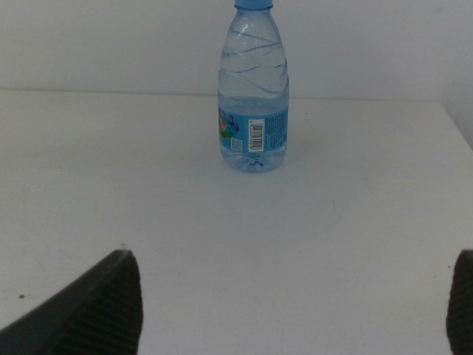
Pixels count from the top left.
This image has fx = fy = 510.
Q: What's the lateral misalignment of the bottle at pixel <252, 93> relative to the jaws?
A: It's 21 mm to the left.
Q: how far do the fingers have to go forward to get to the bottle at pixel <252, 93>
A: Approx. 334 mm.
